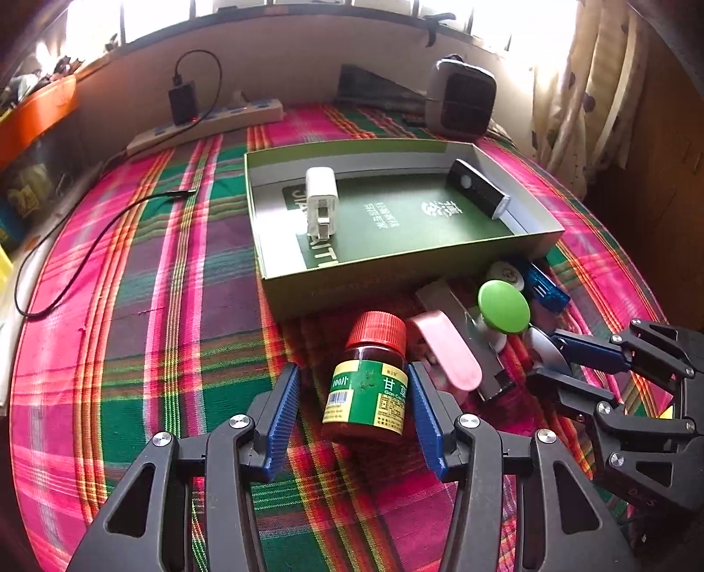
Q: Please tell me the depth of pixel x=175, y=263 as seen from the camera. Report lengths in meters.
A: 0.163 meters
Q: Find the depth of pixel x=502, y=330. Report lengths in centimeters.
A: 11.8 centimeters
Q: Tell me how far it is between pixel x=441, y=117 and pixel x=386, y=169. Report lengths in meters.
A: 0.196 meters
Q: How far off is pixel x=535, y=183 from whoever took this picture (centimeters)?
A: 30.9 centimeters
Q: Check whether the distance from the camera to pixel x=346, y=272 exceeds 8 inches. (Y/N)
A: N
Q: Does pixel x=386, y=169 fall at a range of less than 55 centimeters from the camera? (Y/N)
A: Y
